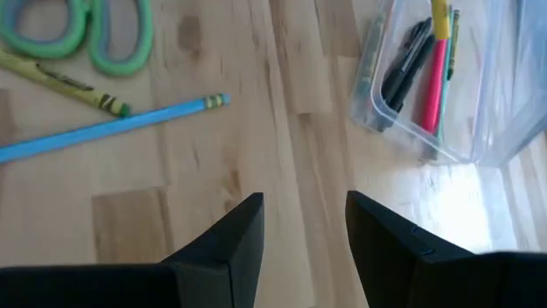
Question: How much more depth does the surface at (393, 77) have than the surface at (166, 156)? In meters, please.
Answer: 0.083 metres

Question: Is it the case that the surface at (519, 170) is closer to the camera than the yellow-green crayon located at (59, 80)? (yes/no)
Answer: no

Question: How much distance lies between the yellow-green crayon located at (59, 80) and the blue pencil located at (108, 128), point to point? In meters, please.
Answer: 0.035 metres

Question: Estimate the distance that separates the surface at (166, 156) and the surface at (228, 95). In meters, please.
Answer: 0.058 metres

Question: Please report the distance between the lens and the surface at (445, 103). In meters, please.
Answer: 0.298 metres

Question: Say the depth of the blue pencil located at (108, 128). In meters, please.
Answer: 0.163 metres

